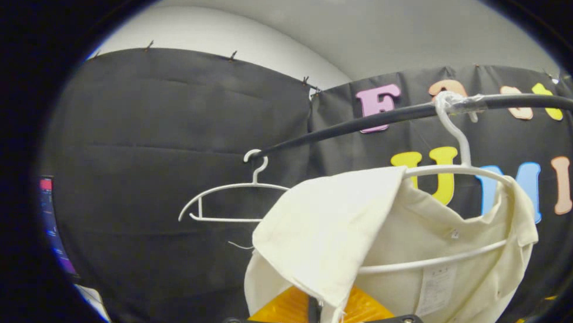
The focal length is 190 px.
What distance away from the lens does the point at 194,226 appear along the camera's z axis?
0.75 meters

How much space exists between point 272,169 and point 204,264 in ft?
2.28

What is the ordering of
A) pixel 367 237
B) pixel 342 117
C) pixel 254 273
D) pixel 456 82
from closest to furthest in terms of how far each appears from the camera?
pixel 367 237
pixel 254 273
pixel 456 82
pixel 342 117

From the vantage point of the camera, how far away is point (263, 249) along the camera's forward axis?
0.419ft

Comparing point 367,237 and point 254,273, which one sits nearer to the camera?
point 367,237

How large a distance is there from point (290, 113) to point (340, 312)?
130.5 centimetres

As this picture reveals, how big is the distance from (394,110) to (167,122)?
93.6cm

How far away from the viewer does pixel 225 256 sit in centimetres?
78.5

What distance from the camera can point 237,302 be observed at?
71.5 cm

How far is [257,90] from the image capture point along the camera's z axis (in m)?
1.18

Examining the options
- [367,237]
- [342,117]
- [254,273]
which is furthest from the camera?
[342,117]

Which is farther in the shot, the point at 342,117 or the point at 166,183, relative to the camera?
the point at 342,117

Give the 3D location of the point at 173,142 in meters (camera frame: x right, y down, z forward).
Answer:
(-0.546, -0.117, 0.780)

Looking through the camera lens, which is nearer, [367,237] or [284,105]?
[367,237]

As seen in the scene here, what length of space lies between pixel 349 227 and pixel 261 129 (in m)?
1.06

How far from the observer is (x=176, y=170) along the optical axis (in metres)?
0.77

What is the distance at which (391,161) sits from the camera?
83.3 cm

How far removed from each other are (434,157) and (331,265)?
2.806 feet

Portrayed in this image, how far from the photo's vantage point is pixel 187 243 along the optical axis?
2.310ft

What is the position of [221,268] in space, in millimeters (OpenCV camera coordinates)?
(-348, 576, 751)

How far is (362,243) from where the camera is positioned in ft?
0.31

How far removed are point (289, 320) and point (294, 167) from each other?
109.9cm

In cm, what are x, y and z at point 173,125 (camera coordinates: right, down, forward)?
(-56.2, -21.4, 79.5)
